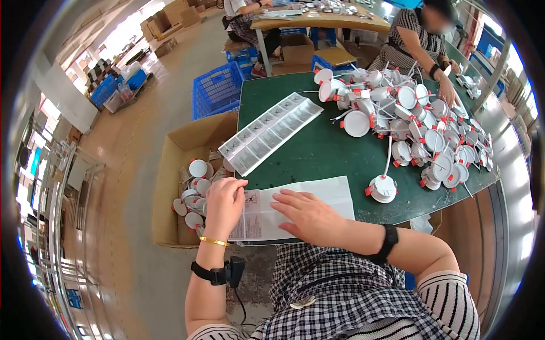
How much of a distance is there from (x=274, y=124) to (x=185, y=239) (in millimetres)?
548

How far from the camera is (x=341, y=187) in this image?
390 millimetres

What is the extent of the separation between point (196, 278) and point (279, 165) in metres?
0.327

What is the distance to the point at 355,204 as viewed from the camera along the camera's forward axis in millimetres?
377

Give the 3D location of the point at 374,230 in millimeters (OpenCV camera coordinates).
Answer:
(160, 100, 245)

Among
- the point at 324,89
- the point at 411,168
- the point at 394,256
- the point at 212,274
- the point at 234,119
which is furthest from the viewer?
the point at 234,119

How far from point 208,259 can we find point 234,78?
170.6 cm

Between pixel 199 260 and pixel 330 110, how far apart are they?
0.523 meters

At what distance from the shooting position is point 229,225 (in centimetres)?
30.9

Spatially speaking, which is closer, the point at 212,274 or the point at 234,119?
the point at 212,274

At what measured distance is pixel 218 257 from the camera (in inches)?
11.11

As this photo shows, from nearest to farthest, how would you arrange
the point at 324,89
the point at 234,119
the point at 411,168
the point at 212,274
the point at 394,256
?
the point at 394,256
the point at 212,274
the point at 411,168
the point at 324,89
the point at 234,119

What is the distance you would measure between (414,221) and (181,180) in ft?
4.294

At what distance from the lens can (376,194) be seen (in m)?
0.358

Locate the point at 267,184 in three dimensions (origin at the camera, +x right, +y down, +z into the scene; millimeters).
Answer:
(-28, 33, 427)

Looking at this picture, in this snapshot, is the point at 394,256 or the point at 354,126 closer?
the point at 394,256

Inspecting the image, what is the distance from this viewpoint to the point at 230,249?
1069 mm

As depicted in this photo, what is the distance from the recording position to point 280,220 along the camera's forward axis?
15.03 inches

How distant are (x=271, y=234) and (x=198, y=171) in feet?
1.336

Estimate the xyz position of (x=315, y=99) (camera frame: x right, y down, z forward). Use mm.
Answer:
(118, -231, 525)

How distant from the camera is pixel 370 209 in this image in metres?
0.366

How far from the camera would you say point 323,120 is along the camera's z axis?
48.9cm

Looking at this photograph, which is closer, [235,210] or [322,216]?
[322,216]
